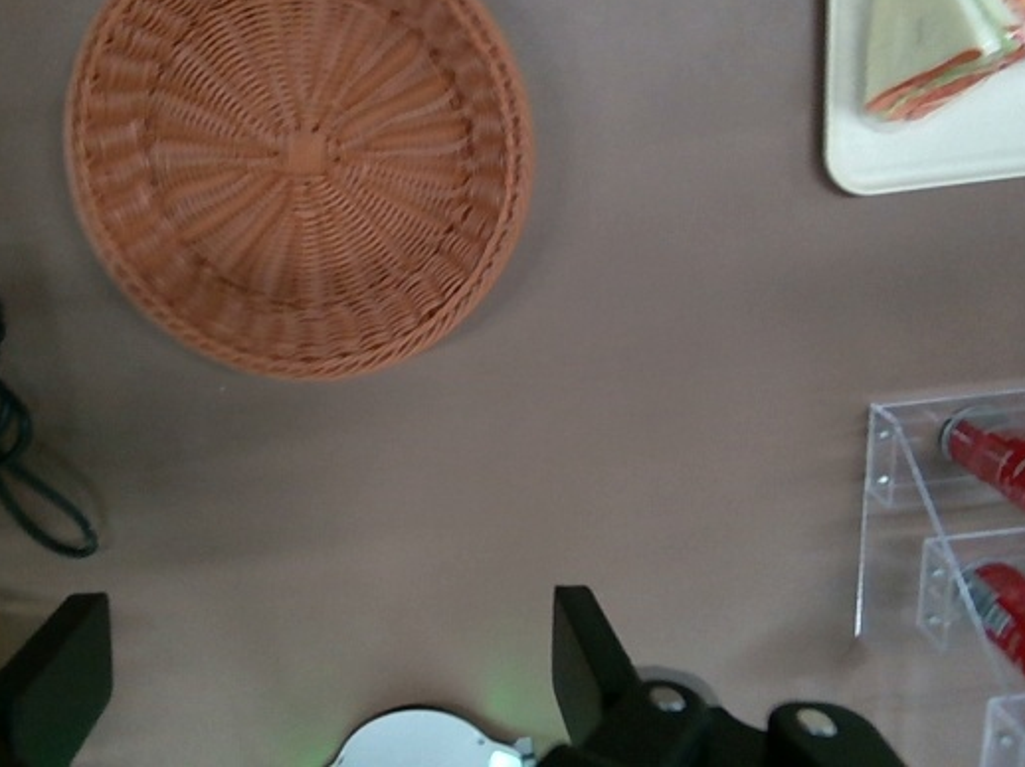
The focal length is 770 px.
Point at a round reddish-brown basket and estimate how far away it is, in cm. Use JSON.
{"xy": [303, 143], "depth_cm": 52.3}
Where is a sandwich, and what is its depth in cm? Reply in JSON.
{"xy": [958, 14], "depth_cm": 45.2}
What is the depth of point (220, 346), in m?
0.519
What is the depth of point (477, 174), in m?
0.519
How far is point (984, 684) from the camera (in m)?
0.681
